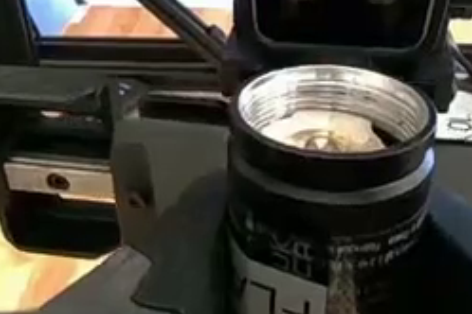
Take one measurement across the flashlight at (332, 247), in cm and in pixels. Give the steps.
Physical size ≈ 2.4 cm
Opposite edges: (230, 247), (412, 247)
Size in pixels = 412 - 230 = 182 px
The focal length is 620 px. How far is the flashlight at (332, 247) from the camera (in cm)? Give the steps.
Depth = focal length · physical size / size in pixels = 620 · 2.4 / 182 = 8.2 cm
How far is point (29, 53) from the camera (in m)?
0.581
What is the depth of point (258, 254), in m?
0.081
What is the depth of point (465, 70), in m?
0.595
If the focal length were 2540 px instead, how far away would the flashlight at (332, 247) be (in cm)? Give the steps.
Depth = focal length · physical size / size in pixels = 2540 · 2.4 / 182 = 33.5 cm
